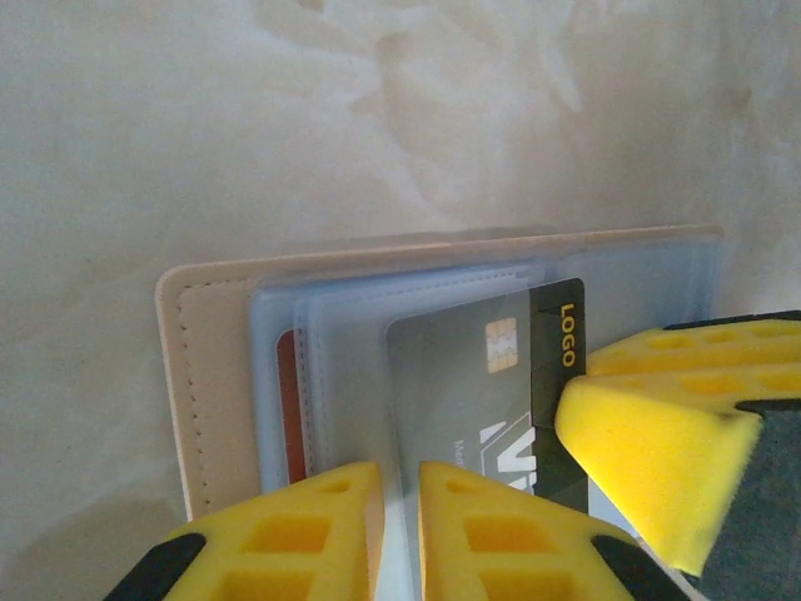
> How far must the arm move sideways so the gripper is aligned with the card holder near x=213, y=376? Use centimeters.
3.2 to the left
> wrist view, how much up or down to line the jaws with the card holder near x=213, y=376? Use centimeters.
2.3 up
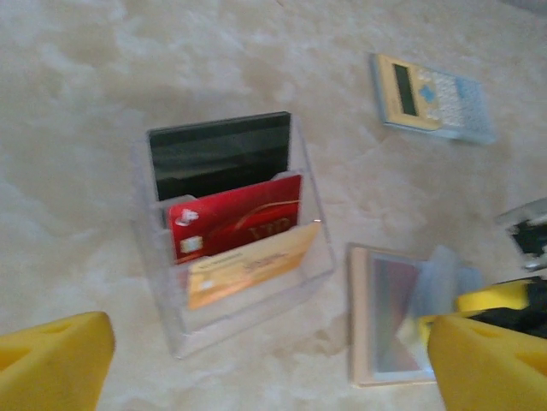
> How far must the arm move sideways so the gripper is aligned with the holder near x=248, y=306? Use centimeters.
1.5 to the left
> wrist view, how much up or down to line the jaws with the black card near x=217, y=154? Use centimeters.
1.7 up
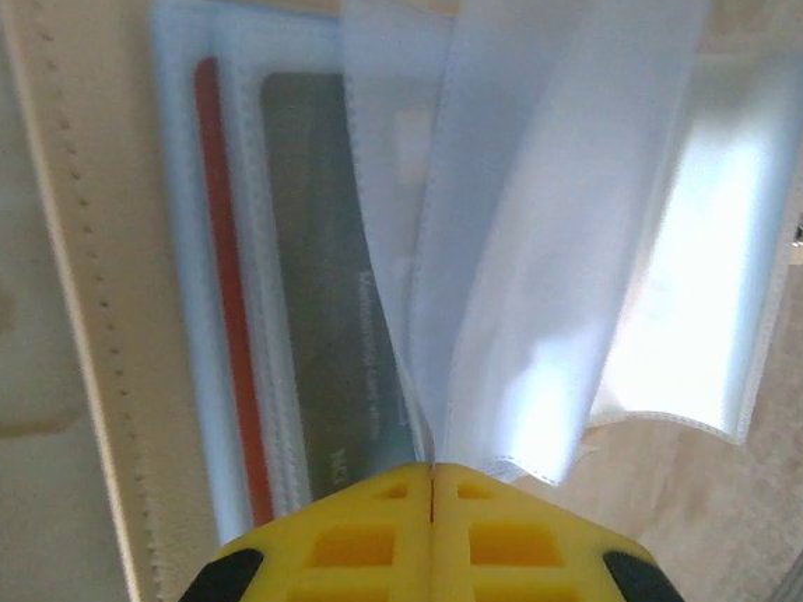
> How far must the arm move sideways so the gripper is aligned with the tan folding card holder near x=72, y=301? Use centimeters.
4.7 to the left
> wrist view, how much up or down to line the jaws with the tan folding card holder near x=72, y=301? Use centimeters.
4.0 up
